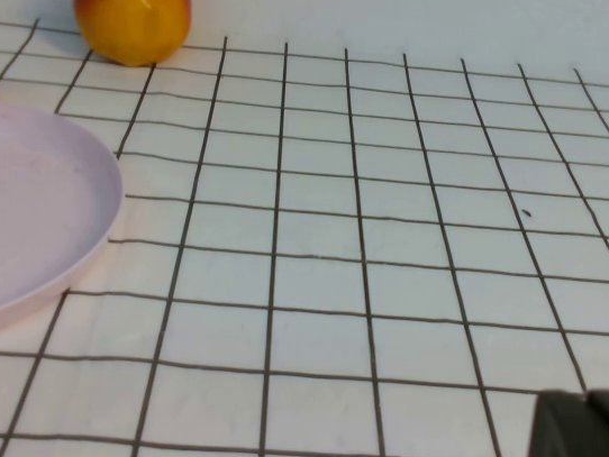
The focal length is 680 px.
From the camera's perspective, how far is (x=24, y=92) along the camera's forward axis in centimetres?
48.6

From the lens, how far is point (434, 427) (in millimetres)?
314

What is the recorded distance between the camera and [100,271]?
35.9cm

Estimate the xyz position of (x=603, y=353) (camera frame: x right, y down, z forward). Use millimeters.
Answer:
(159, 67, 362)

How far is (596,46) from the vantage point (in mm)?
612

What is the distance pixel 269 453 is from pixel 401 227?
0.18 meters

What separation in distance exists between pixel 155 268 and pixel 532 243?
23.0 cm

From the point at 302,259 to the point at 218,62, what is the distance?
0.24m

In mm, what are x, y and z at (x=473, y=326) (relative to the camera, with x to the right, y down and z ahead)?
(91, 53, 363)

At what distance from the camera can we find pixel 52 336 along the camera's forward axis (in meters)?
0.33

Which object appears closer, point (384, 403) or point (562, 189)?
point (384, 403)

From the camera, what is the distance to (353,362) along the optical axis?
334mm

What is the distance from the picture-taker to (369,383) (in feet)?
1.07

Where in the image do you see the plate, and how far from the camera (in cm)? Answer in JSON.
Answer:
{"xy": [17, 226], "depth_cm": 37.4}

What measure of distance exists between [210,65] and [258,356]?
0.30m

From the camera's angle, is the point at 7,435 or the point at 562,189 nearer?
the point at 7,435

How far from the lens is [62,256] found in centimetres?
36.0
